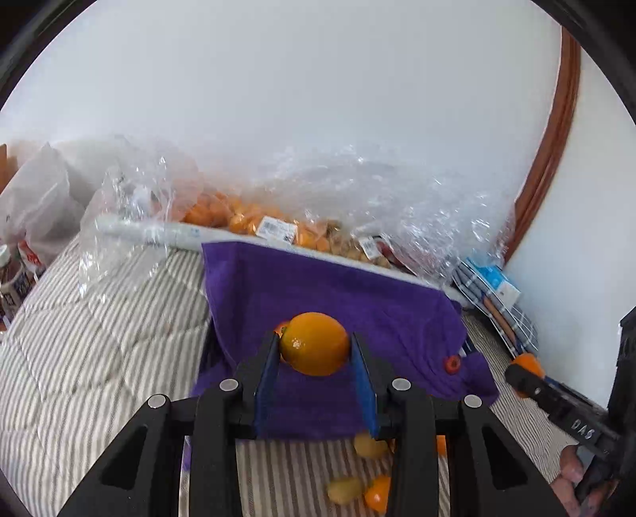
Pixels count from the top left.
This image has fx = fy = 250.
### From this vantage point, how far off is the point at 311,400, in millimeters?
around 192 mm

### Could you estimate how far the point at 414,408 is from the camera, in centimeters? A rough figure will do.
around 7 cm

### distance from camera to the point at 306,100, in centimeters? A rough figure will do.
around 33 cm

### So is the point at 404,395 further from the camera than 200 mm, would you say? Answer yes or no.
no

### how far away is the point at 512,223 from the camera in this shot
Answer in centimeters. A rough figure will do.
around 53 cm

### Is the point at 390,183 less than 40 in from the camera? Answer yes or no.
yes

